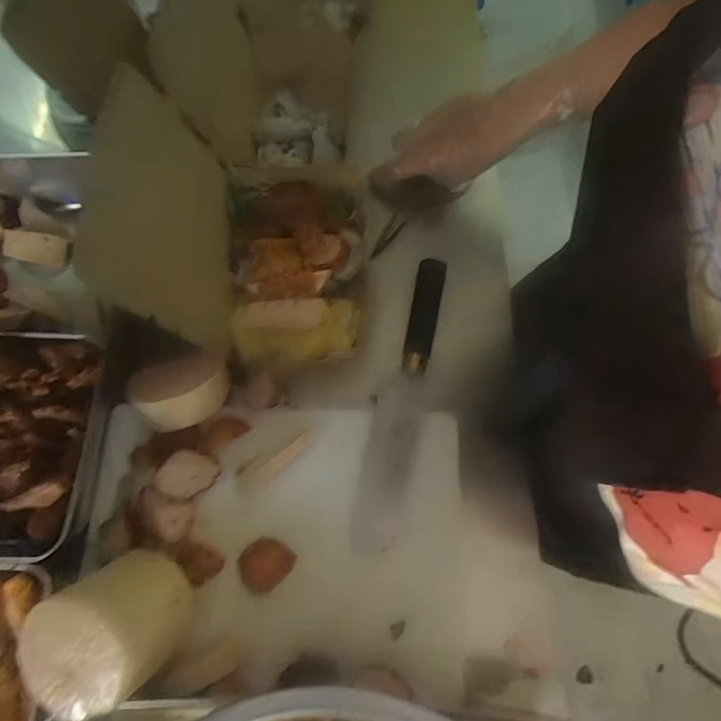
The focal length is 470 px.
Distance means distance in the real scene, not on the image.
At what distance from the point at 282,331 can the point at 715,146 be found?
14.08 inches

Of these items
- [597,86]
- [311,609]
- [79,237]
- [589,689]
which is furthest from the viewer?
[589,689]

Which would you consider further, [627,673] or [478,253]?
[627,673]

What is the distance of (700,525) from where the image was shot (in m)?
0.165

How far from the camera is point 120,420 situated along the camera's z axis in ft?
1.487

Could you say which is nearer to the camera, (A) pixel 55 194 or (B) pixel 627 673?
(A) pixel 55 194

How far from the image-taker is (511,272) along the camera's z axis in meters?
0.680

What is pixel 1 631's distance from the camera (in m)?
0.415

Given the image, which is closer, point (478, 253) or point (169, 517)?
point (169, 517)

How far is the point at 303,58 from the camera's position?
57.3 centimetres

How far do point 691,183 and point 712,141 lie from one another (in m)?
0.015

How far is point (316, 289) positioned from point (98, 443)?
10.05 inches

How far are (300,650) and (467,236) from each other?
496mm

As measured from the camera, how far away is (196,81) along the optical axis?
0.583 m

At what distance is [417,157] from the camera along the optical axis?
485mm

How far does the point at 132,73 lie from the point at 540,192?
0.456 meters

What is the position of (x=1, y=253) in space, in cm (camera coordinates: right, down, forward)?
(-39.9, -11.9, 52.1)

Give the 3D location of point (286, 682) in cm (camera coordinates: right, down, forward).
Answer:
(-6.0, 26.2, 38.1)

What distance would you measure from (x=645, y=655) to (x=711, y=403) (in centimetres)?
121.0

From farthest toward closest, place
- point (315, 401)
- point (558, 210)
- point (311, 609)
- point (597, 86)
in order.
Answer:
1. point (558, 210)
2. point (315, 401)
3. point (311, 609)
4. point (597, 86)

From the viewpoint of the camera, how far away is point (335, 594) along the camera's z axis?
1.368ft

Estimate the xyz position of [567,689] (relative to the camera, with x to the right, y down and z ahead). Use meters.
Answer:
(0.439, 0.699, 0.995)

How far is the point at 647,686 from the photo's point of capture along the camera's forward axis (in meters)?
1.006
